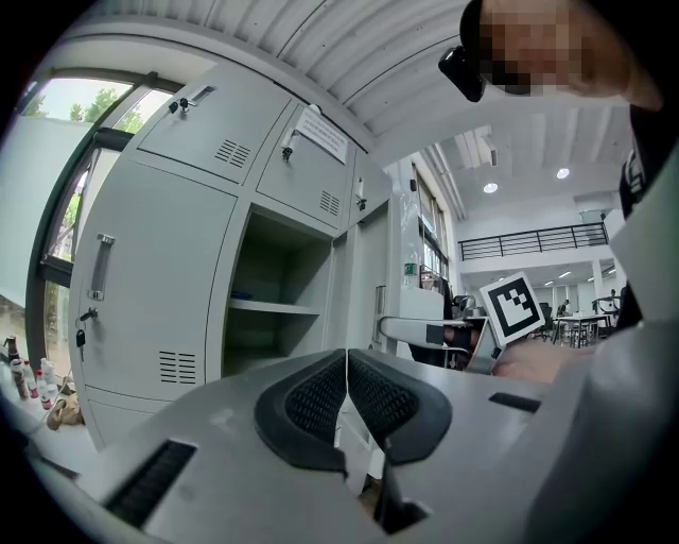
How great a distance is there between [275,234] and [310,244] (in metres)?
0.137

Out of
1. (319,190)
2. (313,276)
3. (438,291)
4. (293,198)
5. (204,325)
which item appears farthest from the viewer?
(438,291)

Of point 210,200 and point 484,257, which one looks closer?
point 210,200

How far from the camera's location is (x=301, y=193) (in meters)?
0.394

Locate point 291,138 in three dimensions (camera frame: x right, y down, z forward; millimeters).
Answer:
(-145, -383, 373)

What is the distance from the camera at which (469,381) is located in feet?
0.179

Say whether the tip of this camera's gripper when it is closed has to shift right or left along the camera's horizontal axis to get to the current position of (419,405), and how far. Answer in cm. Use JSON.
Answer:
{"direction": "right", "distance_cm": 2.3}

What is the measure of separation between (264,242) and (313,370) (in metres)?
0.616

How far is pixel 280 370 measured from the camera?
75 millimetres

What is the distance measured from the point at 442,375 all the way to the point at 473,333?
0.124 meters

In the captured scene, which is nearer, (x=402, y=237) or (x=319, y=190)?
(x=319, y=190)

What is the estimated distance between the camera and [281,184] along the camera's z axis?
35.5 centimetres

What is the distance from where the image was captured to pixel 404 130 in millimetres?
1177

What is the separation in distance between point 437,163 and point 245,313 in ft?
18.045

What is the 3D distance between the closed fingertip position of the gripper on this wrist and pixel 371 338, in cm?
14.4

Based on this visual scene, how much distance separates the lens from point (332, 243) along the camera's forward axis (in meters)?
0.465

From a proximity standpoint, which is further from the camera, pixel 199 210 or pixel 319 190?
pixel 319 190

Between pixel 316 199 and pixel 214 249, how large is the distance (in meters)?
0.291

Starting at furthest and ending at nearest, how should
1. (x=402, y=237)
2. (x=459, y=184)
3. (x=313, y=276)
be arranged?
(x=459, y=184)
(x=402, y=237)
(x=313, y=276)

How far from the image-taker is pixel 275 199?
1.125 ft

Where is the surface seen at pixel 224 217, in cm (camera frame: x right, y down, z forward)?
(-23.0, -10.6, 26.5)

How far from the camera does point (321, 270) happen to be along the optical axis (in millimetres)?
499

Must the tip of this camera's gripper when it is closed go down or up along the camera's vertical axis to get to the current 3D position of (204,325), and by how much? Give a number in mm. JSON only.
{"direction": "down", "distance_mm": 44}

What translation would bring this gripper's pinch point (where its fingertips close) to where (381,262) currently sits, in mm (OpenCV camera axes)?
(60, -68, 157)

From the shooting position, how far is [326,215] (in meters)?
0.446

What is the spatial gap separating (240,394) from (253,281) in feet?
2.152

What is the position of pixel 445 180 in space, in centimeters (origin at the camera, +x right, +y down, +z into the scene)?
(329.5, -290.9, 417.3)
